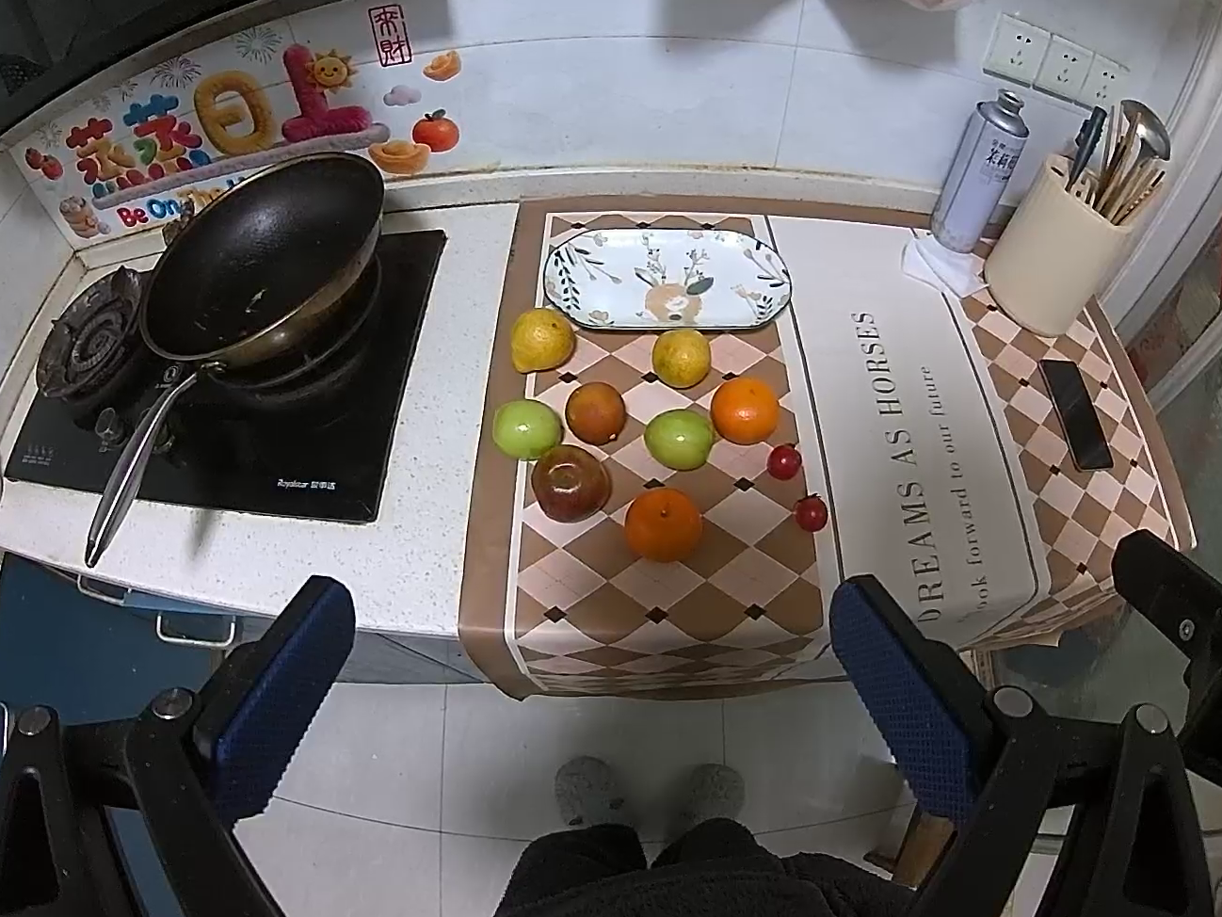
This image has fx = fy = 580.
Taking horizontal pixel position as a number rising toward the right, does the black wok at (x=263, y=260) score higher than the red apple at (x=570, y=482)?
Options: yes | no
-> no
Which direction, right or left as seen in the image, should the black wok at (x=263, y=260) be nudged to get it farther from the red apple at (x=570, y=482)?
Options: right | left
-> left
